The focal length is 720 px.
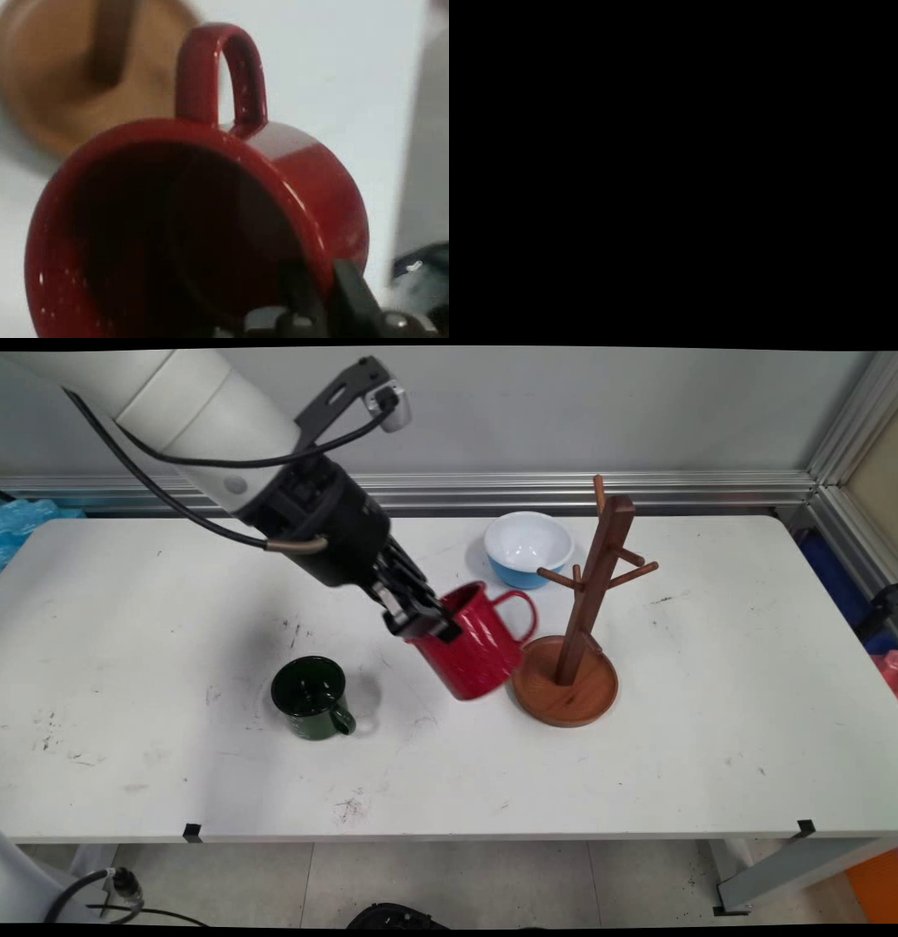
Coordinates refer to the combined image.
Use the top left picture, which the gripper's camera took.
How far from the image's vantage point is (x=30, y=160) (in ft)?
1.45

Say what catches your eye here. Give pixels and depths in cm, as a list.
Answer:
- wooden mug tree (100, 31): 40.8 cm

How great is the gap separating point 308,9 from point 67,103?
0.624 ft

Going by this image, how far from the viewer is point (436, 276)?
0.92 m

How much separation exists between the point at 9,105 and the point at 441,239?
2.664ft

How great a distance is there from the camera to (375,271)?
0.47 metres

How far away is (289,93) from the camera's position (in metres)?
0.50

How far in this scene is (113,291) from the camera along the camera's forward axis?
0.749 feet

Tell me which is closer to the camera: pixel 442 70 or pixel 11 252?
pixel 11 252

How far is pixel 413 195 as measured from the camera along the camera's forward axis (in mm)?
1111

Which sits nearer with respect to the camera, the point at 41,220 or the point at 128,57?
the point at 41,220

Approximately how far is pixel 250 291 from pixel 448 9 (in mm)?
1104

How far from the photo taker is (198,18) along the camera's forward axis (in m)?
0.48

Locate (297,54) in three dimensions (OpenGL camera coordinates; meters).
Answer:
(0.051, 0.080, -0.509)

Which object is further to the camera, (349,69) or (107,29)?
(349,69)

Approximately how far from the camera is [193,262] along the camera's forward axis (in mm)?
249

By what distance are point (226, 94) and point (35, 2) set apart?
0.446ft

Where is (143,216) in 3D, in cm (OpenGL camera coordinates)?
(-2.7, -1.6, -23.8)
